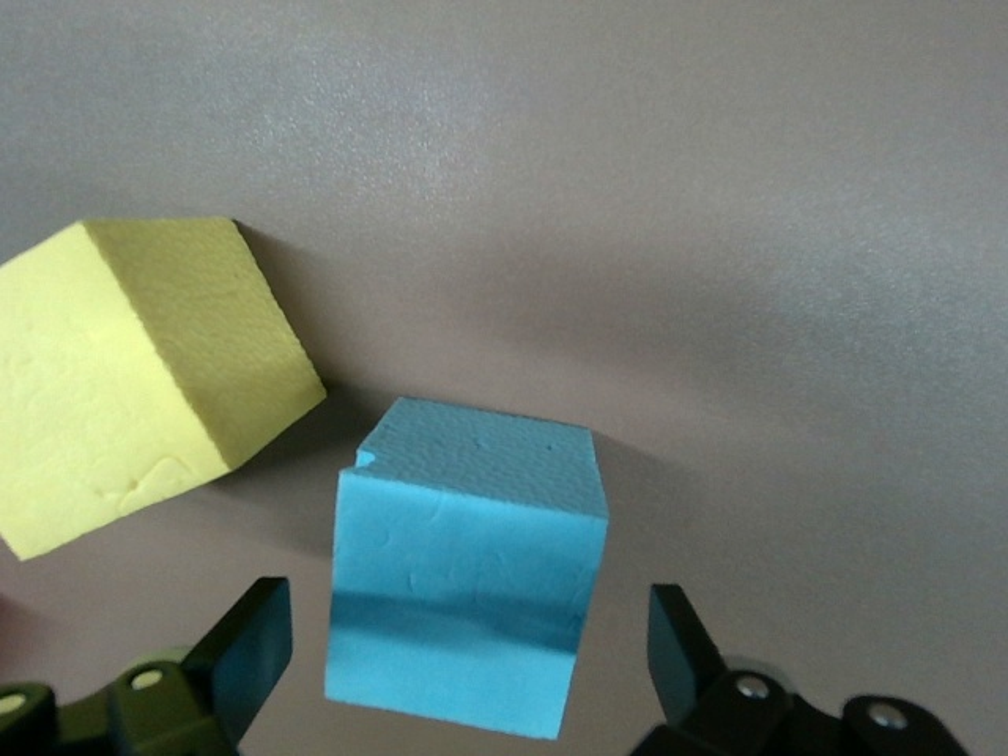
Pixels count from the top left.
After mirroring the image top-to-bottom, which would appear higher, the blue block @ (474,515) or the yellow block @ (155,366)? the blue block
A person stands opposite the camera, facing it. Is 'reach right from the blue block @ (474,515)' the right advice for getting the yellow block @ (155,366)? yes
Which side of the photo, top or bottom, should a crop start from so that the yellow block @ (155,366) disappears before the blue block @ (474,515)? top
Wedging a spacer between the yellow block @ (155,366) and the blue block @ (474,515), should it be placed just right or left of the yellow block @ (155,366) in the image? right
